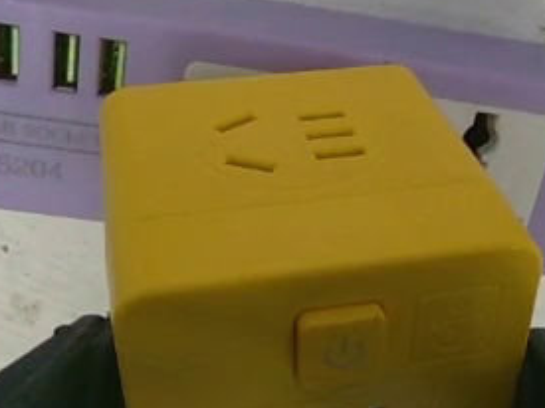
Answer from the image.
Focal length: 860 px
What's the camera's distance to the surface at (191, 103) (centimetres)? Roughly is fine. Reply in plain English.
The camera's distance to the surface at (191, 103) comes out to 15 centimeters.
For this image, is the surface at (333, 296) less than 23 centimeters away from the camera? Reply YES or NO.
YES.
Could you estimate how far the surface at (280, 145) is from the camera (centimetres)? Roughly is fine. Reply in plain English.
The range from the camera to the surface at (280, 145) is 13 centimeters.
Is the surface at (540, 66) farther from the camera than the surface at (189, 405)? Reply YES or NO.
YES.
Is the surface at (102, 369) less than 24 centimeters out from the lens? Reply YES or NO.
YES.
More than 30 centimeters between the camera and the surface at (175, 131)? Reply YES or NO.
NO.
